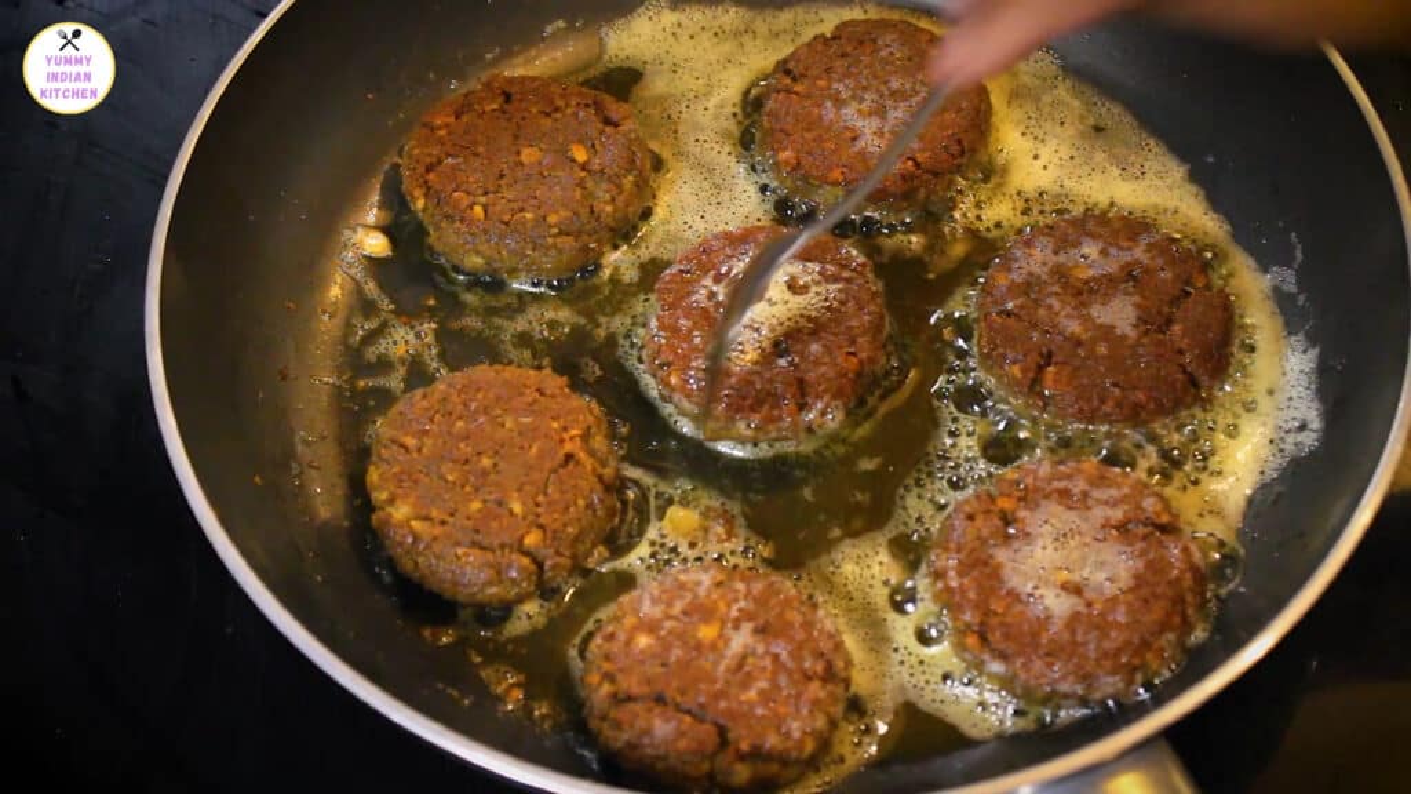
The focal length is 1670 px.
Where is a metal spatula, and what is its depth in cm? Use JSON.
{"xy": [795, 244], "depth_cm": 37.2}
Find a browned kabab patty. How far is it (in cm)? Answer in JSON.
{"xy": [1069, 582], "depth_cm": 36.3}
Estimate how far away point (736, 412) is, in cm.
39.1
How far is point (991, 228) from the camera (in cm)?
42.7
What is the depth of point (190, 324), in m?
0.392
